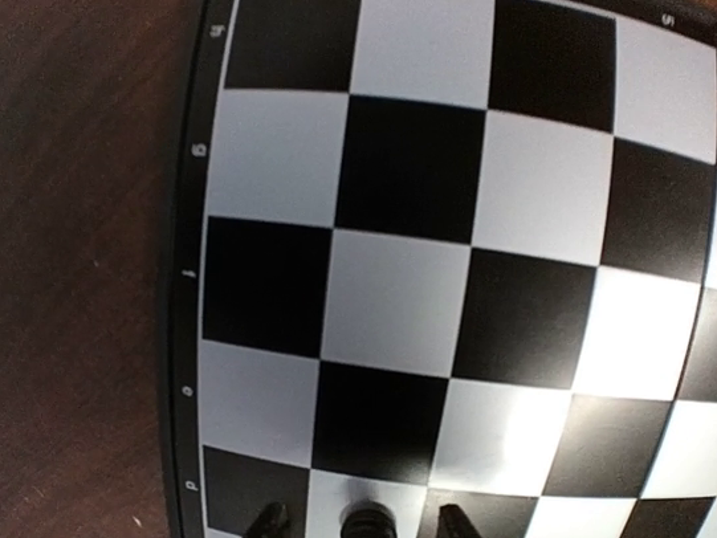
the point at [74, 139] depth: 12.6cm
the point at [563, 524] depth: 10.3cm
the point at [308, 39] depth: 9.8cm
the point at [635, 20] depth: 8.7cm
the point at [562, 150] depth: 9.3cm
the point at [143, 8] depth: 11.8cm
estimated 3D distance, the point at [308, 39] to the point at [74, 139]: 8.8cm
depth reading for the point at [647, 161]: 9.1cm
